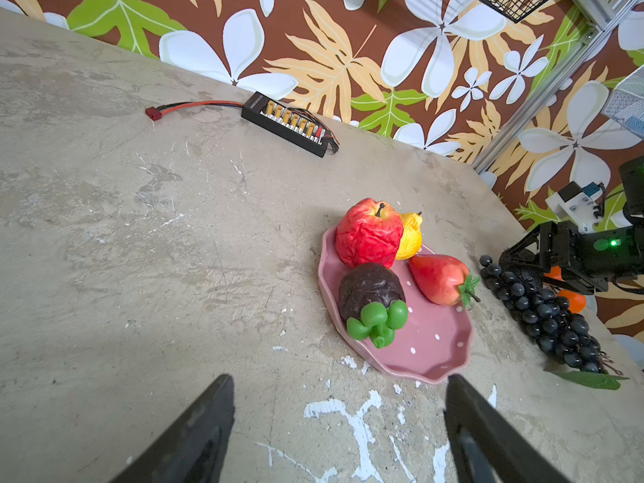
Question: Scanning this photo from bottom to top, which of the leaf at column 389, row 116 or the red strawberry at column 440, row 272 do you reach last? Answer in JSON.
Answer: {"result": "the leaf"}

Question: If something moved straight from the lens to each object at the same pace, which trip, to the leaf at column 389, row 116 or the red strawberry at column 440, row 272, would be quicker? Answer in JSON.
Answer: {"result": "the red strawberry"}

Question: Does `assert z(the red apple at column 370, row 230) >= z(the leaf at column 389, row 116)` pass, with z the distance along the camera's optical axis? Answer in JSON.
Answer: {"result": "no"}

